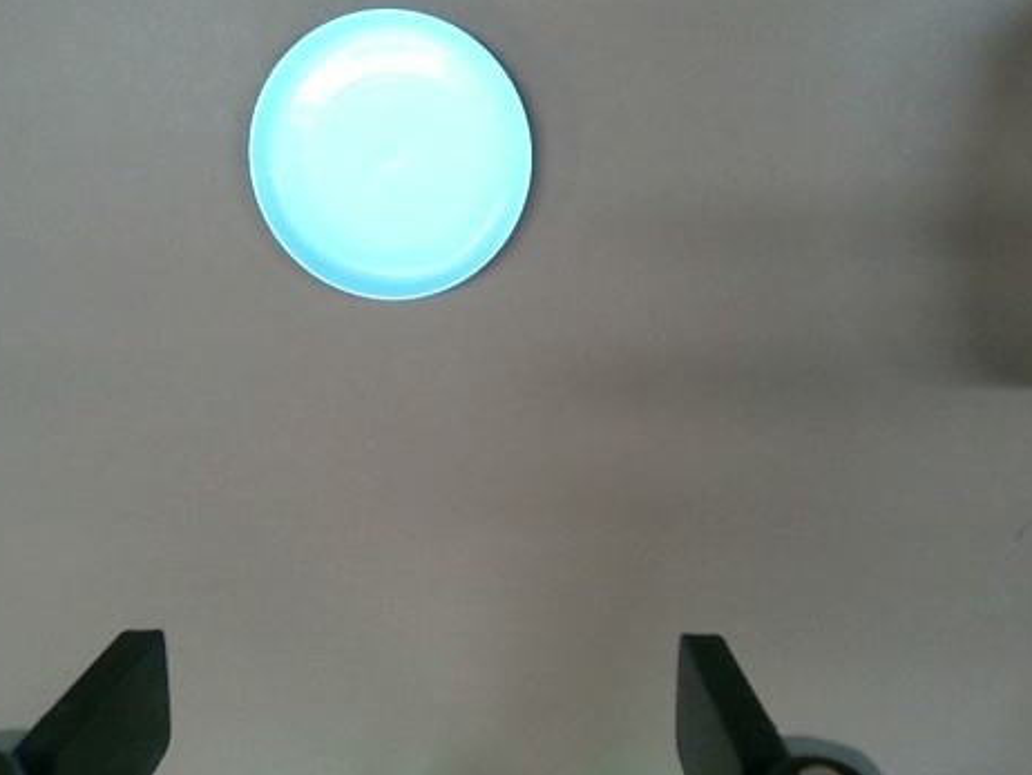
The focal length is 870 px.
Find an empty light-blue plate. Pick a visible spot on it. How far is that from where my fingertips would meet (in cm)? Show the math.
Where the fingertips would meet: at (421, 682), depth ~ 16.4 cm
Empty light-blue plate: at (392, 152), depth ~ 57.2 cm
Forward = object depth - fingertip depth = 57.2 - 16.4 = 40.8 cm
Right of the fingertips ~ -4.5 cm
Down from the fingertips ~ -19.6 cm
Straight-line distance = sqrt(forward**2 + right**2 + down**2) = sqrt(40.8**2 + (-4.5)**2 + (-19.6)**2) = 45.5 cm
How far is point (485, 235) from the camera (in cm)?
57.7
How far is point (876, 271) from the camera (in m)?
0.58
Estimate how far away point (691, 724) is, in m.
0.14
